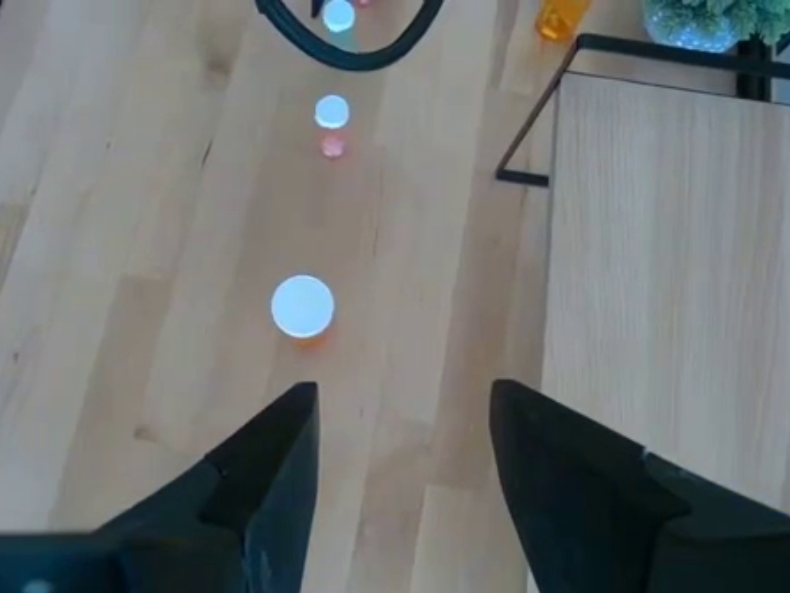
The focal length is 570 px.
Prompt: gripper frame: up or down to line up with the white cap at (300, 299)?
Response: down

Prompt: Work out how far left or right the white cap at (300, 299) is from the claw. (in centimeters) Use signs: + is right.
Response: -5.0

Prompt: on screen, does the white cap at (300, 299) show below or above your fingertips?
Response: above

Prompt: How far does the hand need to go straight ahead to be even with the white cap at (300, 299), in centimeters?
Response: 30.1

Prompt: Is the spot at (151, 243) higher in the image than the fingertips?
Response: yes

